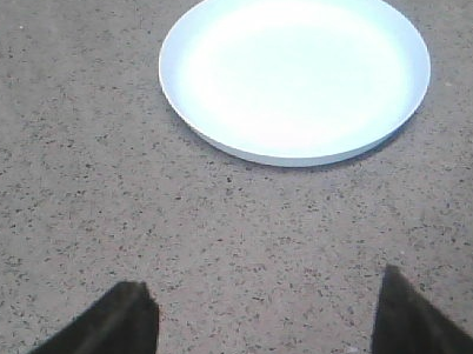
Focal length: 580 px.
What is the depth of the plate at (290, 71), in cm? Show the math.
True size ≈ 17.9 cm
Edges: (159, 72), (430, 72)
Size in the image = 430 − 159 = 271 px
Distance from the camera = focal length × true size ÷ size in the image = 580 × 17.9 ÷ 271 = 38.3 cm
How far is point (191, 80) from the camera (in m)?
0.398
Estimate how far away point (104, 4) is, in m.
0.468
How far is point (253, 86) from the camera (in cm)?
39.7
